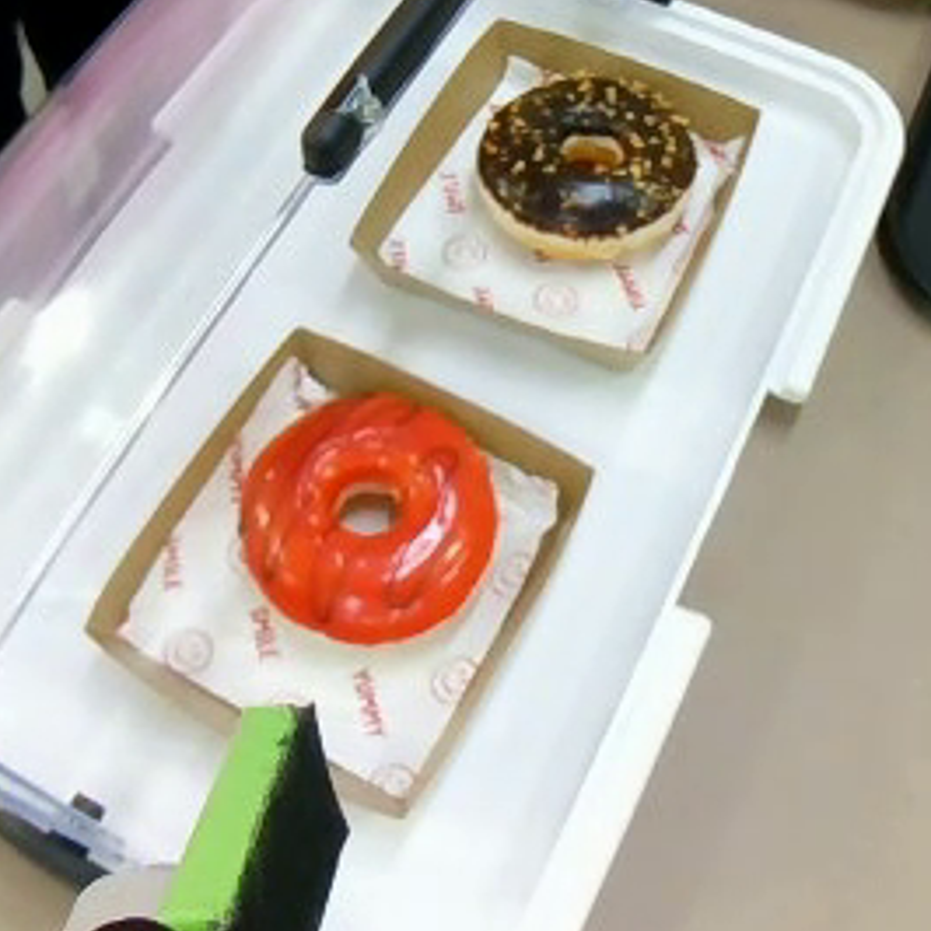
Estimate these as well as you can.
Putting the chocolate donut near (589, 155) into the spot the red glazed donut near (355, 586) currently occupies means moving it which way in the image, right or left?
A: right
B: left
B
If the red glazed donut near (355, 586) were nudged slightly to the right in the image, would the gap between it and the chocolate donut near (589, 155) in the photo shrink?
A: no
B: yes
B
